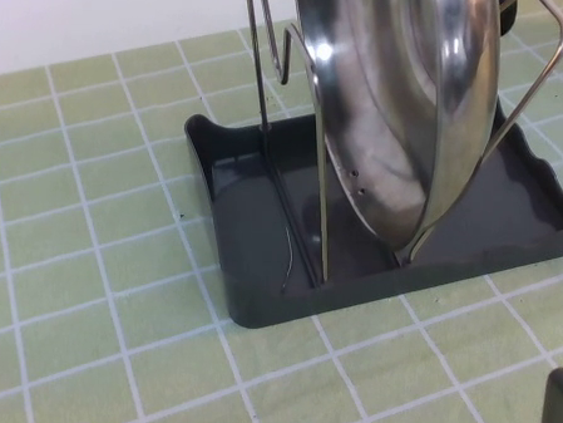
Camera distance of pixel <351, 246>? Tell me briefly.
From the lens, pixel <351, 246> is about 42.5 centimeters away.
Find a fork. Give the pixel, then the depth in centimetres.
This image doesn't seem to have a fork in it.
